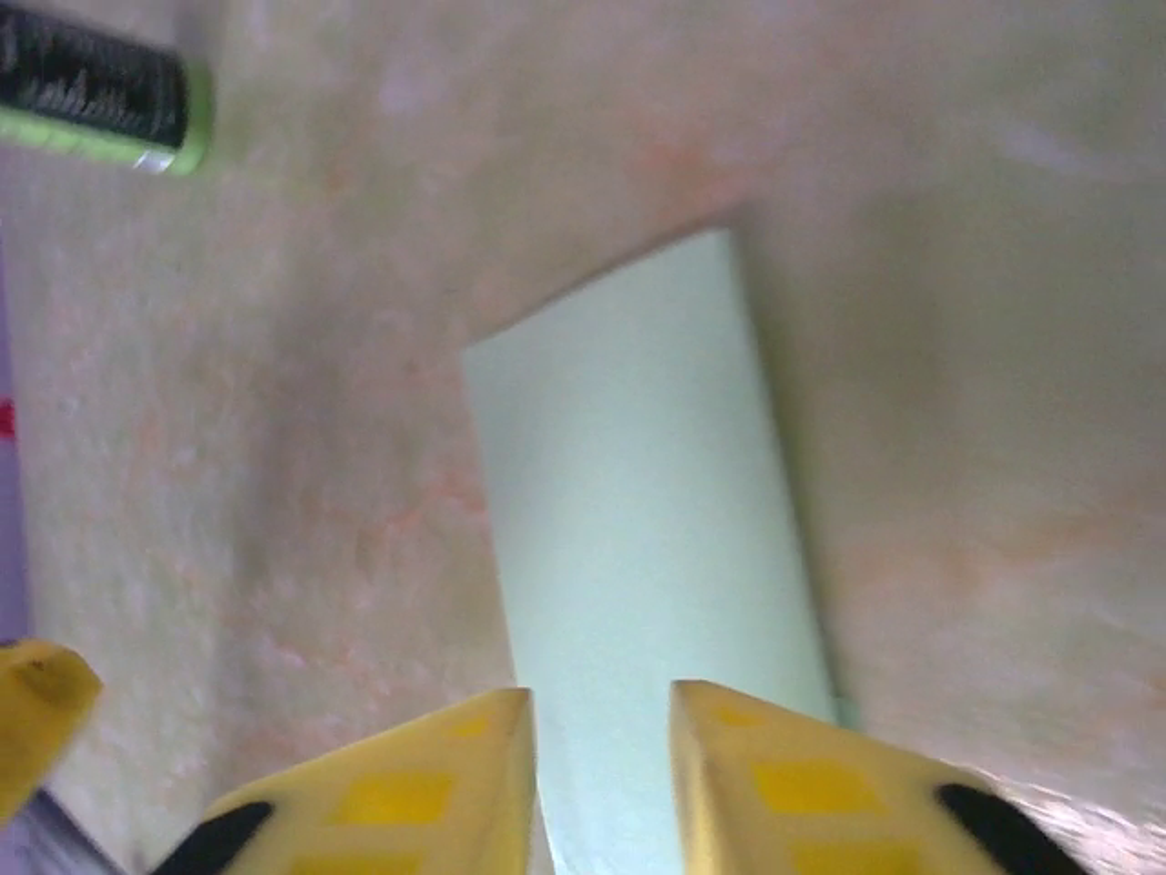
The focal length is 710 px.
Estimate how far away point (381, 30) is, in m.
0.229
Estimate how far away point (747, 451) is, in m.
0.158
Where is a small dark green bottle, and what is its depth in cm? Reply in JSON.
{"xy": [86, 92], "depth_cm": 26.7}
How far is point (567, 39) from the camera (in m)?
0.182
